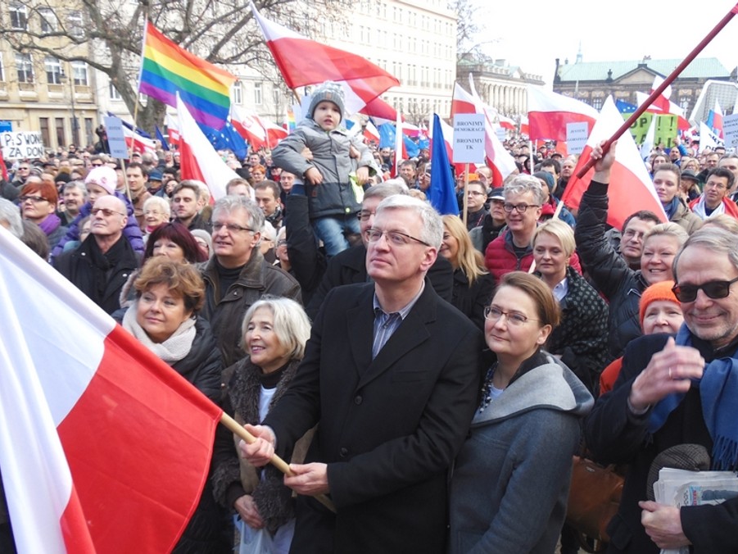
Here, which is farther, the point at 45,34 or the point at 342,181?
the point at 45,34

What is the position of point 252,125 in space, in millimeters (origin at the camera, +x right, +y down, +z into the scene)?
(-2751, -3581, 15436)

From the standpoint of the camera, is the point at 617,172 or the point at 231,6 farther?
the point at 231,6

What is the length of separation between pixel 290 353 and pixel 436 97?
263 ft

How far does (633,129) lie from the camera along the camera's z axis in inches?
588

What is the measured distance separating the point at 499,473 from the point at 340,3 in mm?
27420

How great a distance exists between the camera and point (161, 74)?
7908 millimetres

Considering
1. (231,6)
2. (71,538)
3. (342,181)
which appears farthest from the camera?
(231,6)

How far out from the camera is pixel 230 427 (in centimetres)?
199

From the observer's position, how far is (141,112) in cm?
2945

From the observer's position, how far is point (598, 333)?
3.55 metres

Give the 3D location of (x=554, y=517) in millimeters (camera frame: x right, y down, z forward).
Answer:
(664, 862, 2308)

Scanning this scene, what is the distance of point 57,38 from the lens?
42003 mm

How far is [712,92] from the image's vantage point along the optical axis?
65.2m

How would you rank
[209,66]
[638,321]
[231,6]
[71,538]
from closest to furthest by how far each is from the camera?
[71,538] < [638,321] < [209,66] < [231,6]

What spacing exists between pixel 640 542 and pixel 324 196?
12.1ft

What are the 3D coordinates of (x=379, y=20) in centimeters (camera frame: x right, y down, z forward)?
(115, -2731, 6893)

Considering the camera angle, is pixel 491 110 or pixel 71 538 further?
pixel 491 110

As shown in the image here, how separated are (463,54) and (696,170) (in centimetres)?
7054

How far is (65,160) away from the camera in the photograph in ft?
53.9

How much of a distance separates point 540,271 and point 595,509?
1.57 meters

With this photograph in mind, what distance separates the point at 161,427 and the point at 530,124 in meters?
8.82

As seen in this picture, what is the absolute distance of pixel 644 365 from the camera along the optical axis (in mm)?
2069
